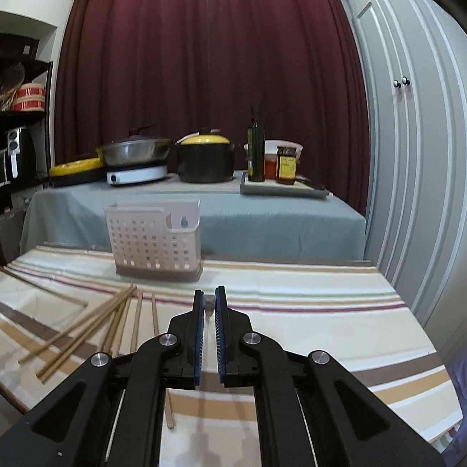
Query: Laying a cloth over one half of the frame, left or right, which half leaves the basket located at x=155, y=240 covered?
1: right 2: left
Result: 2
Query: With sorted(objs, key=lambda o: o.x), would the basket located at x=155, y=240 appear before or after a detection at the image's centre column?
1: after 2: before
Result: 2
